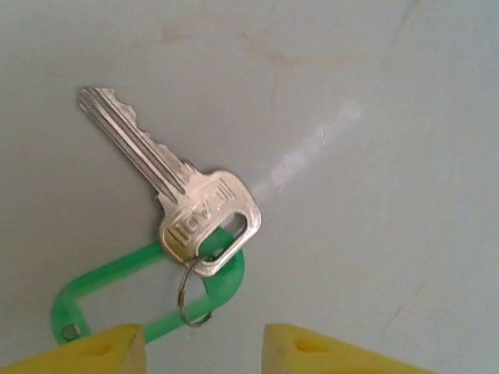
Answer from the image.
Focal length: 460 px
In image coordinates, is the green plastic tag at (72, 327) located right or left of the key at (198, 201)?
left
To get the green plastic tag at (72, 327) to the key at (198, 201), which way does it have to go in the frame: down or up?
up
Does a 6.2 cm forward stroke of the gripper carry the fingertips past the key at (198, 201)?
yes
